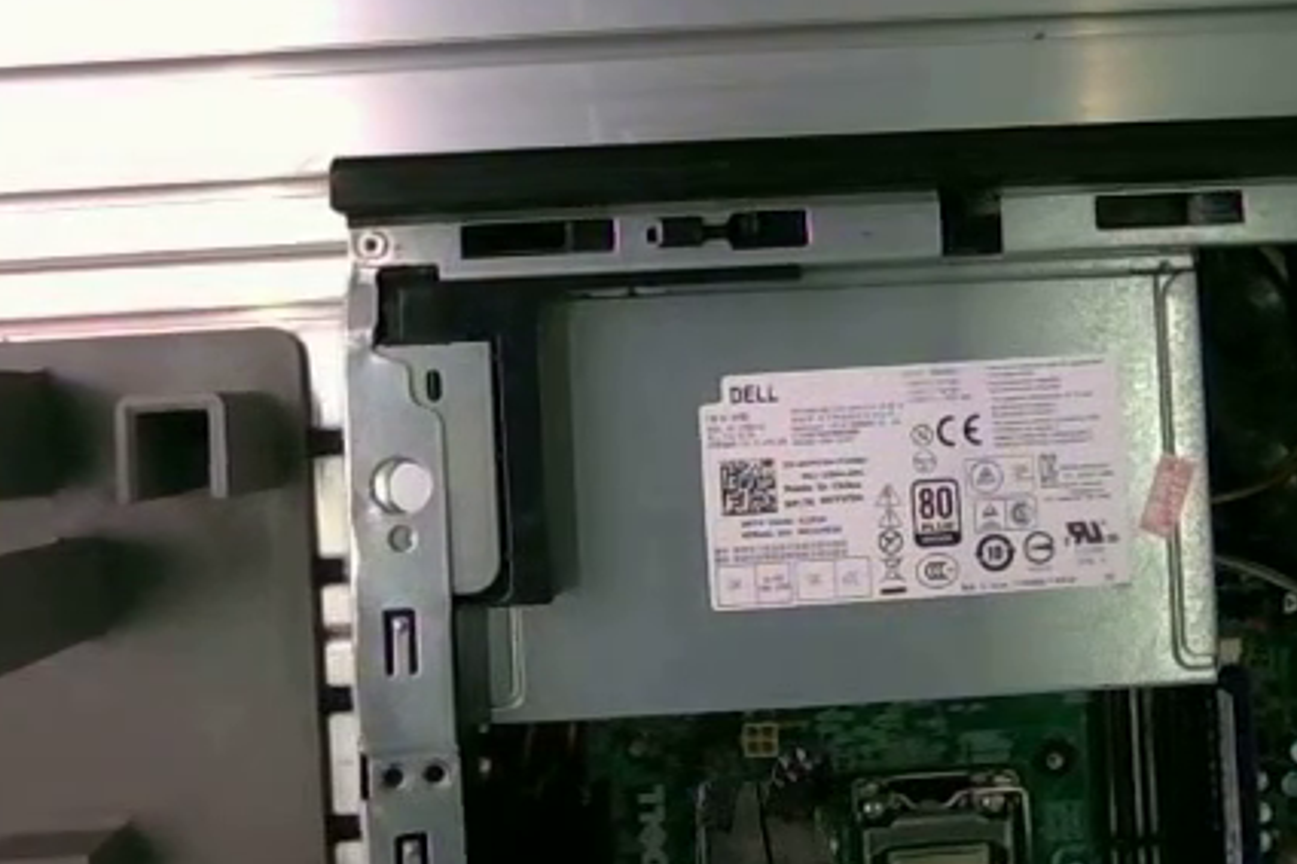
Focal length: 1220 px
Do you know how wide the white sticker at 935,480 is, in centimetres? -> 4.2 cm.
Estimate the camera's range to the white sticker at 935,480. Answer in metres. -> 0.220 m.
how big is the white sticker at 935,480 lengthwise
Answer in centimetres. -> 7.6 cm.
